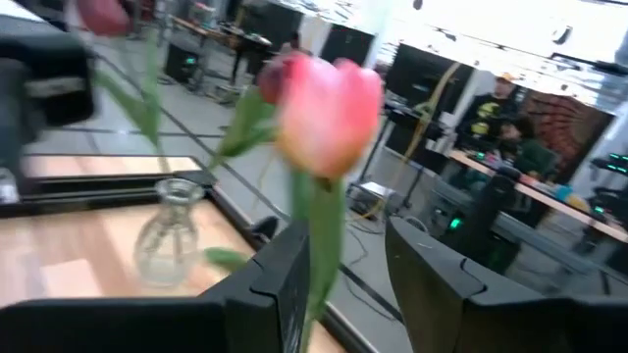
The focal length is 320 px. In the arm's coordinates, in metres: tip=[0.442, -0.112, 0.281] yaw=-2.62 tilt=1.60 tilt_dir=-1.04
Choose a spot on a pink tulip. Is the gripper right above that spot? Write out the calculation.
Pink tulip: pixel (103, 15)
Going straight down, the gripper lands: below the image
Error right in the image ≈ -0.217 m
Error up in the image ≈ 0.203 m
Image right, in the arm's axes = (cos(yaw), sin(yaw)) = (cos(-2.62), sin(-2.62)) = (-0.867, -0.498)
Image up, in the arm's axes = (-sin(yaw), cos(yaw)) = (0.498, -0.867)
Move = error right × image right + error up × image up = -0.217 × (-0.867, -0.498) + 0.203 × (0.498, -0.867) = (0.289, -0.068) m
Target = tip + move = (0.442, -0.112) + (0.289, -0.068) = (0.731, -0.180) m
Distance to move = √(0.289² + (-0.068)²) = 0.297 m
Lined up (within 0.02 m)? 0.297 ≥ 0.02, so no
